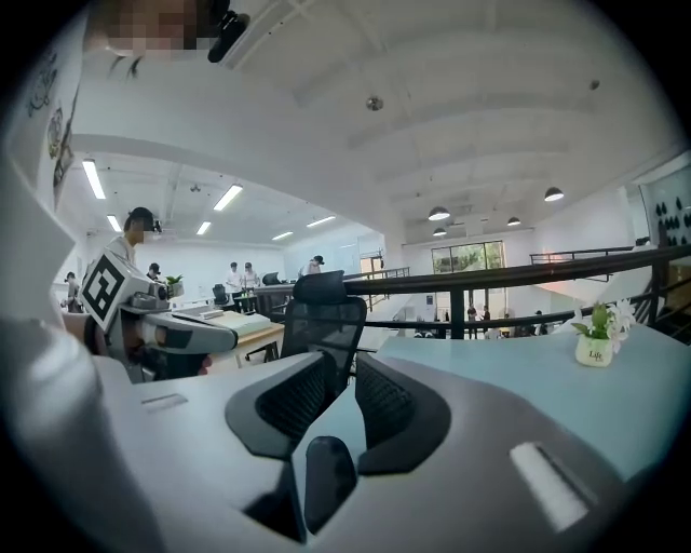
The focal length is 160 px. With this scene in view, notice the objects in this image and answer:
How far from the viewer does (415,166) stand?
3.451 meters

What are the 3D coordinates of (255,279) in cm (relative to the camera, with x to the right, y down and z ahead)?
(-233.8, 17.1, 387.0)

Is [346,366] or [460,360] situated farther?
[346,366]

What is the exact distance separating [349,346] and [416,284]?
0.405m

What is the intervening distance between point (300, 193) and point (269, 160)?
1.988 feet

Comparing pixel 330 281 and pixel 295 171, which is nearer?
pixel 330 281

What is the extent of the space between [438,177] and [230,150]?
4.700m

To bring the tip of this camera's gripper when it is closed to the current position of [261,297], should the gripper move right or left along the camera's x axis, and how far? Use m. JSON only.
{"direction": "left", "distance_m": 0.786}

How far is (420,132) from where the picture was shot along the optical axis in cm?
244.2

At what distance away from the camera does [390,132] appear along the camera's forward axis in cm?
246.8

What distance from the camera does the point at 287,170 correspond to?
1721 millimetres

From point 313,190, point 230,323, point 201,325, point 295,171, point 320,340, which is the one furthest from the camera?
point 313,190

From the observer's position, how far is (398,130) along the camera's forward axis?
2404mm

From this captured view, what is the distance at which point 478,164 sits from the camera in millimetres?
2988

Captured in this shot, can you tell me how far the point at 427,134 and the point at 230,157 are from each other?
3.446 metres

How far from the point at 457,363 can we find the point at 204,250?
21.922 feet

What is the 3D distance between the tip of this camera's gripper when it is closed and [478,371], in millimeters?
497

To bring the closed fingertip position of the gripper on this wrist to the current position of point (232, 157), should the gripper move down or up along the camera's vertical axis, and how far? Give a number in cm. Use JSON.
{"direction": "up", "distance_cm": 110.5}

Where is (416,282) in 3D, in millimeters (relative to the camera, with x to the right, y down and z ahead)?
(313, 44, 697)

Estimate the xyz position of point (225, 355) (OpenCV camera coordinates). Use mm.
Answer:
(-627, 431, 674)

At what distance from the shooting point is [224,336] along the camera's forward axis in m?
0.149

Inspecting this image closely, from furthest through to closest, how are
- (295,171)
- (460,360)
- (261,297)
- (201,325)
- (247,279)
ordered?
1. (247,279)
2. (295,171)
3. (261,297)
4. (460,360)
5. (201,325)

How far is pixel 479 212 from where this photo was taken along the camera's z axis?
4843mm

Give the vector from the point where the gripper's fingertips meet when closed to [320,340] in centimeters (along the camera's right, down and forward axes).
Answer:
(-12.3, 28.4, 65.7)

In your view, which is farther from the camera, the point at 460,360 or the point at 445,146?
the point at 445,146

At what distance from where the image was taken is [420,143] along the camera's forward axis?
2716 mm

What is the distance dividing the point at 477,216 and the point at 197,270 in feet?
32.730
